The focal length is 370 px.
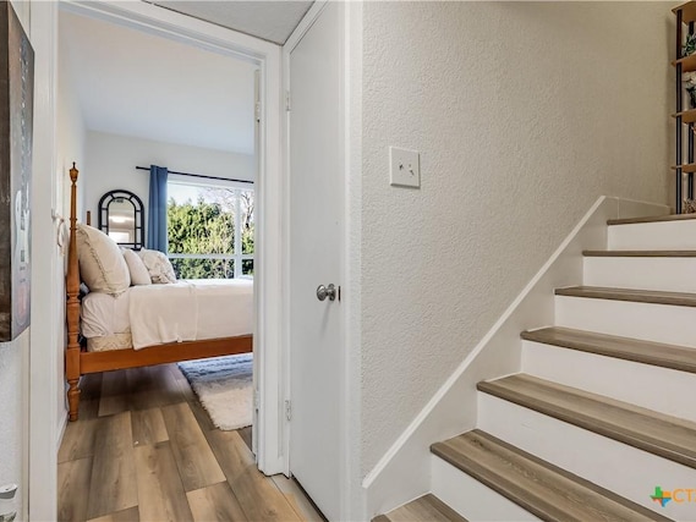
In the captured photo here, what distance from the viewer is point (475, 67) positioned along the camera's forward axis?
148cm

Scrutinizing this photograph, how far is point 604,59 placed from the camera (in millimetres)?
1898

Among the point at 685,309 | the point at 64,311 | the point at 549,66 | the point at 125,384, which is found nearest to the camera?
the point at 685,309

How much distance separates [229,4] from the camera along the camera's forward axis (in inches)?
58.9

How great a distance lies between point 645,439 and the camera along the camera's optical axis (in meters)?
0.97

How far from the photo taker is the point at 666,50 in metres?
2.23

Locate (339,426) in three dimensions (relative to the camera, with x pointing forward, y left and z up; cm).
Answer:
(131, 3, -57)

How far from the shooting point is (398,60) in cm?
131

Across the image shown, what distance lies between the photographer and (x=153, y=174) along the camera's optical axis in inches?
207

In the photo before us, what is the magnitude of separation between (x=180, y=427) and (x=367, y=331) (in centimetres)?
161

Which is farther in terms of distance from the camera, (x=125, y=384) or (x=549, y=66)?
(x=125, y=384)

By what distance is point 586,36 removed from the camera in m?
1.84

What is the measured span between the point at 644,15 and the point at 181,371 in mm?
4182

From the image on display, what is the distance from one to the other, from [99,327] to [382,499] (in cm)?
218

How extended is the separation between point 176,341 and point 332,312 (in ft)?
6.16

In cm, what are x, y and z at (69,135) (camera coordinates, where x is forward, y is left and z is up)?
(295, 212, 96)

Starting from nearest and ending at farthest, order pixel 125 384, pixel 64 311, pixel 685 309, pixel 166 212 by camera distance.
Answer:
pixel 685 309 → pixel 64 311 → pixel 125 384 → pixel 166 212

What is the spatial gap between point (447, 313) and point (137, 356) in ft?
7.33

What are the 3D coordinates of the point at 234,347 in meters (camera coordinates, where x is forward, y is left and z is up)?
(3.03, 0.90, -0.69)

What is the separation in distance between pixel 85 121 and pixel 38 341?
4.23 m

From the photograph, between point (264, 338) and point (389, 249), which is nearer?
point (389, 249)

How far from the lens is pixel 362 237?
125 cm

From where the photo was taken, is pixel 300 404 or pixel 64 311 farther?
pixel 64 311
